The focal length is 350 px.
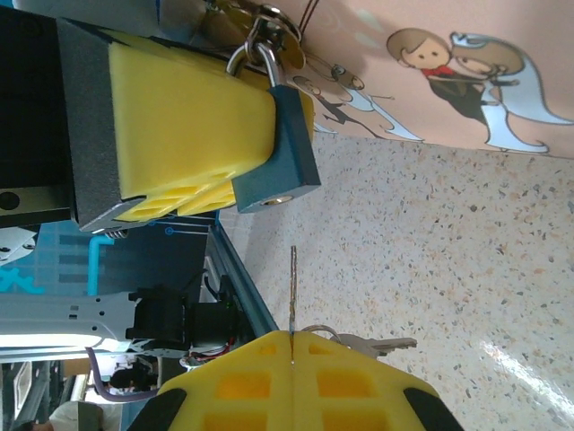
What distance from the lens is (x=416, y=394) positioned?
0.061 m

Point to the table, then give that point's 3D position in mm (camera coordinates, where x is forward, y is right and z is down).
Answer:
(430, 233), at (192, 78, 8)

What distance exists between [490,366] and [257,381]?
0.424ft

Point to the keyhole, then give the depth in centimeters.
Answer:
[276, 199], 8.3 centimeters

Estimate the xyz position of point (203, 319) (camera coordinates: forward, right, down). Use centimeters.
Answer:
(47.9, -11.6, 13.7)

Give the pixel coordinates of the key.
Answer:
[292, 292]

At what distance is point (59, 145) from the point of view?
0.114 metres

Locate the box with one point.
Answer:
(404,112)

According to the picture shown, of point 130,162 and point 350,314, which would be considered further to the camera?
point 350,314

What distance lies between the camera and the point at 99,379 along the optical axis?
0.404 metres

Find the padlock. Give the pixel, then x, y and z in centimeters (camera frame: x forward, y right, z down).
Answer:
[280, 153], at (7.7, -0.2, -1.4)

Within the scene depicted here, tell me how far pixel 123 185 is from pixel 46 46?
0.205 ft

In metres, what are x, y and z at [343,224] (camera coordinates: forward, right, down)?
(0.275, 0.043, 0.004)

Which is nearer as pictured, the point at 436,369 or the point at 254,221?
the point at 436,369

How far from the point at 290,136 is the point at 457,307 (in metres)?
0.141

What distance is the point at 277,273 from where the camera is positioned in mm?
395

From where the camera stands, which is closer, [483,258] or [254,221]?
[483,258]

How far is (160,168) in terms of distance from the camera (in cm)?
7.7

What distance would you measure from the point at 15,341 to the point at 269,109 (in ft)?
1.487

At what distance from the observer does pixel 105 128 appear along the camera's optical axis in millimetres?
80

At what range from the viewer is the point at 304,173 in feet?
0.247

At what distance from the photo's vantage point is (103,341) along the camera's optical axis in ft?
1.364
